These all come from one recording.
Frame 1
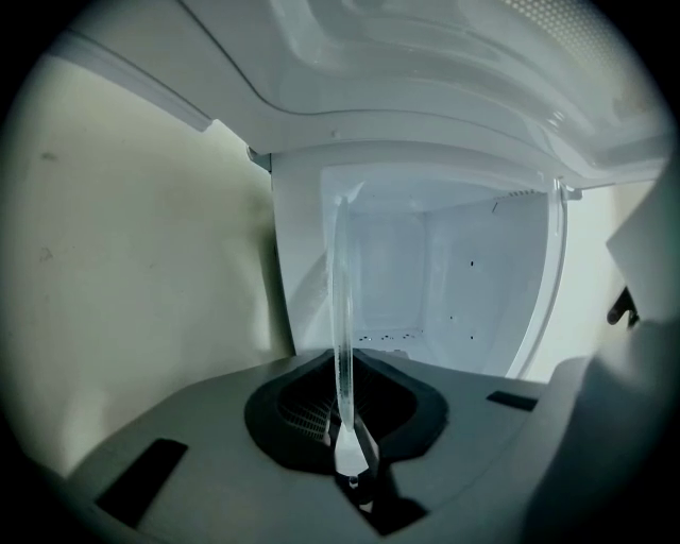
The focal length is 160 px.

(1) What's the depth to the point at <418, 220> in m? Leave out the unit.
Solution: 0.316
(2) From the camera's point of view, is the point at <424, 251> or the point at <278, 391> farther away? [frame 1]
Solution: point at <424, 251>
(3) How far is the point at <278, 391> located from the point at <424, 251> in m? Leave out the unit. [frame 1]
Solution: 0.366
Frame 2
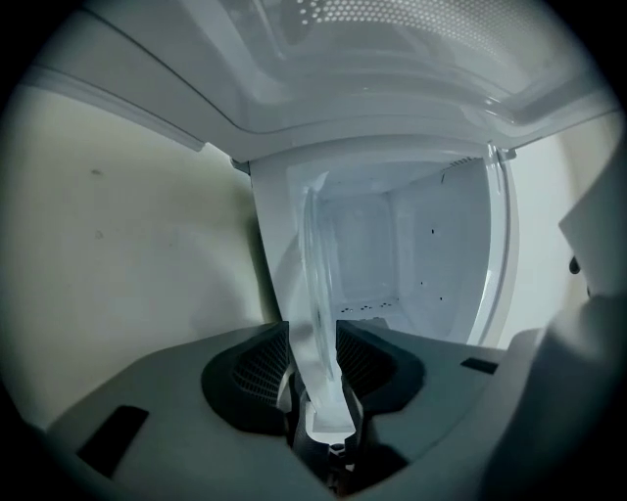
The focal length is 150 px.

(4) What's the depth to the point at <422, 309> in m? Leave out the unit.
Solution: 0.257
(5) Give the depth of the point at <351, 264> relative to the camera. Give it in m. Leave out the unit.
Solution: 0.369
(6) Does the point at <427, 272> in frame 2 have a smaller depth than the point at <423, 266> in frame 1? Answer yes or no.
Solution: yes
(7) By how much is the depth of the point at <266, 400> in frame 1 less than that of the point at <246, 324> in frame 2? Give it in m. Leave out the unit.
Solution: 0.050
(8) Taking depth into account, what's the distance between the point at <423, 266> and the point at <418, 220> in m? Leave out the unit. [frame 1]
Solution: 0.104
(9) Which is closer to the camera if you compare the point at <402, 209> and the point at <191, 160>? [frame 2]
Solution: point at <191, 160>
